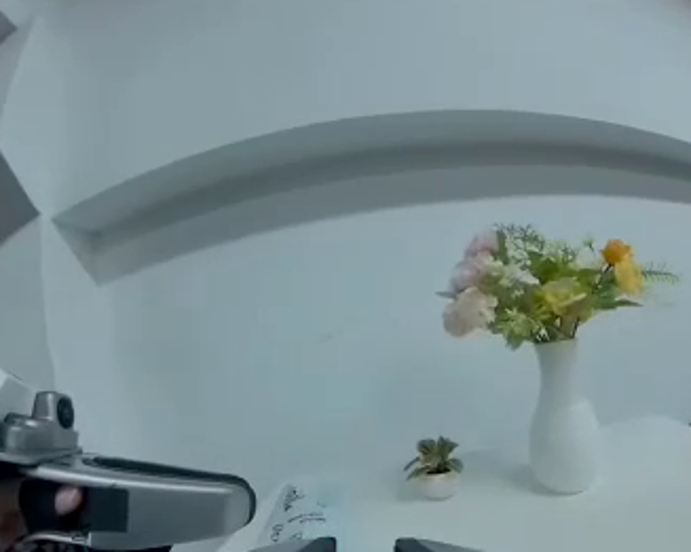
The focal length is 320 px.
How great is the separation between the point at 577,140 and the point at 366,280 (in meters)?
0.761

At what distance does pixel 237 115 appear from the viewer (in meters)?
0.700

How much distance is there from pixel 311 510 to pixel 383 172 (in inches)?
30.29

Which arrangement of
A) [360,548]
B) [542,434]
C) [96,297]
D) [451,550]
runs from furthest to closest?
[96,297], [542,434], [360,548], [451,550]

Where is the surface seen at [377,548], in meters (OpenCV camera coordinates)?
(0.034, 0.309, 0.277)

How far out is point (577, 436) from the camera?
11.68 inches

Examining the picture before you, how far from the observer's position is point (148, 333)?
0.750m

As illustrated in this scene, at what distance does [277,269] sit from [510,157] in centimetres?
69.9

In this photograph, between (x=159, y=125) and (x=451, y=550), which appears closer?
(x=451, y=550)

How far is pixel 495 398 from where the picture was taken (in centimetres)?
70.9

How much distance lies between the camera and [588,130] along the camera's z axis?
0.783 metres

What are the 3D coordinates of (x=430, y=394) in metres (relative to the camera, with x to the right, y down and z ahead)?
(0.205, 0.277, 0.713)

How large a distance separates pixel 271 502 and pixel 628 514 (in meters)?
0.547

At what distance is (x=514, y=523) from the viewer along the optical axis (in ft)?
0.860

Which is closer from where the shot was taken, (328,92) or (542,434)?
(542,434)

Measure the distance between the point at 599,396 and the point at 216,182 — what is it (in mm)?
1176

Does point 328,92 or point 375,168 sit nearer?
point 328,92

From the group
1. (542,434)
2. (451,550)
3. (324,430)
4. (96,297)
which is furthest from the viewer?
(96,297)

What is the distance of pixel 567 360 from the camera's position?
0.333 metres

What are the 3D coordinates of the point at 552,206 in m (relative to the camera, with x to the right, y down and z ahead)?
(0.570, -0.228, 0.834)

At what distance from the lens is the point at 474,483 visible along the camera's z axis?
1.267ft

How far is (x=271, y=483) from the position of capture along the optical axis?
0.662 metres

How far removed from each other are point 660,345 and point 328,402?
1056 millimetres
